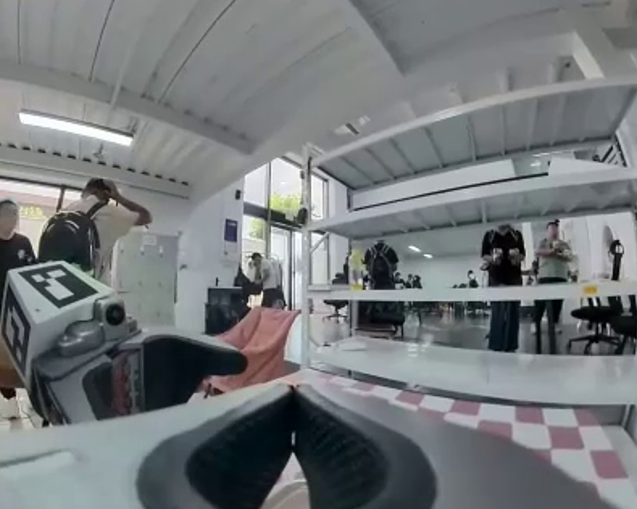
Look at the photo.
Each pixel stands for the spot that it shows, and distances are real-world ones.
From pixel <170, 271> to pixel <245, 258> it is 2.06 metres.
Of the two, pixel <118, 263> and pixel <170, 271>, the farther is pixel <170, 271>.
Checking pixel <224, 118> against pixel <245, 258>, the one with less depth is pixel <224, 118>.
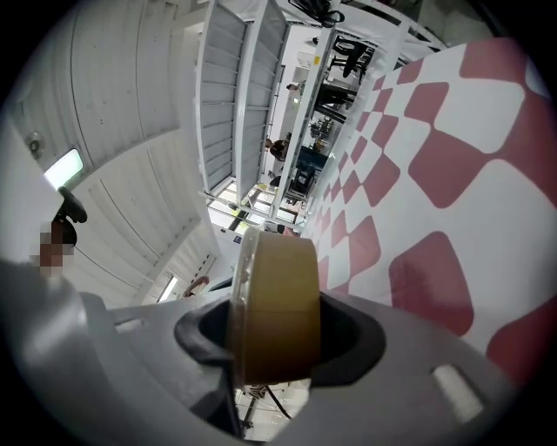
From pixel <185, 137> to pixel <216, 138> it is 0.97 metres.
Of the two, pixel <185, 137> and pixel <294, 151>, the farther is pixel <185, 137>.
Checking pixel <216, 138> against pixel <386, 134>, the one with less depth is pixel <386, 134>.
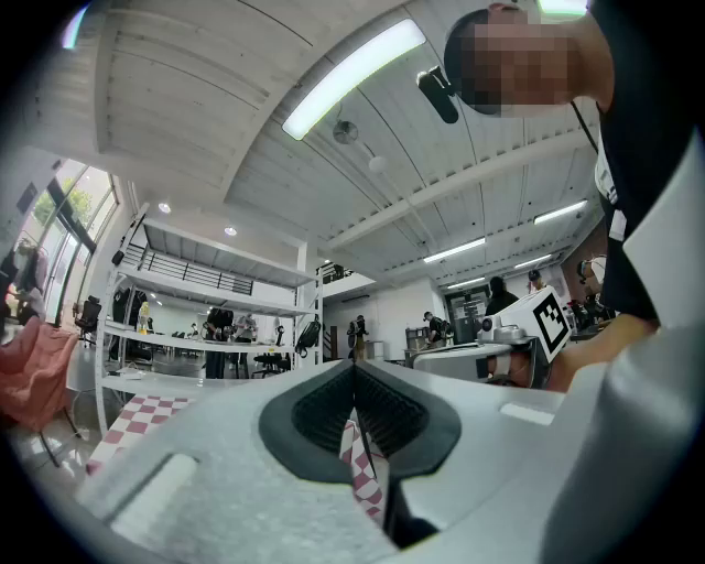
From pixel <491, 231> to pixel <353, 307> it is 5.30 metres.
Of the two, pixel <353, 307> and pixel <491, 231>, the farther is pixel <353, 307>.
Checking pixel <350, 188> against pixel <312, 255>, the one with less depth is pixel <350, 188>.
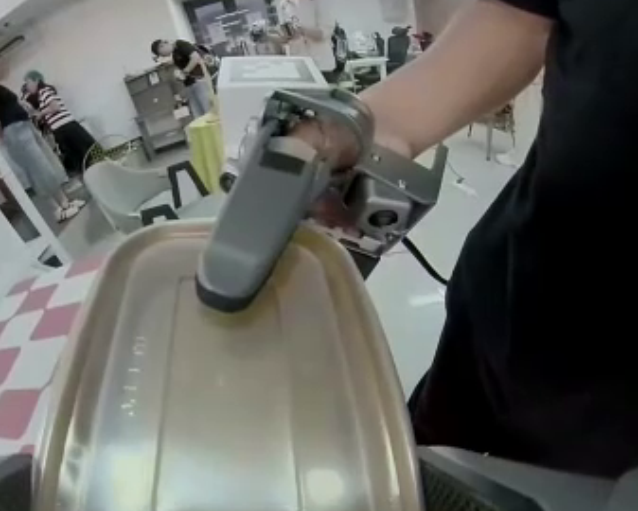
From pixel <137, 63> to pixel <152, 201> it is 4.34 metres.
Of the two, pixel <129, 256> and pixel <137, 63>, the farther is pixel <137, 63>.
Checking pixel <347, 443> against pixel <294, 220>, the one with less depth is pixel <347, 443>.
